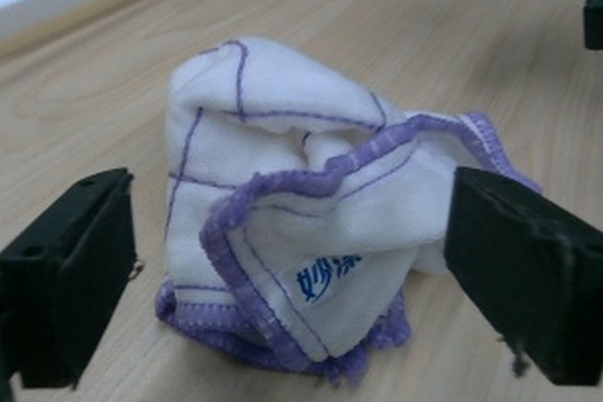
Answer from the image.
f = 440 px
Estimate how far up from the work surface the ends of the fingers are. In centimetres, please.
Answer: 5.3 centimeters
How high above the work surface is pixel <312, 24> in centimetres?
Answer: 0.0 centimeters
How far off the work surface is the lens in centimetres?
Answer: 14.1 centimeters
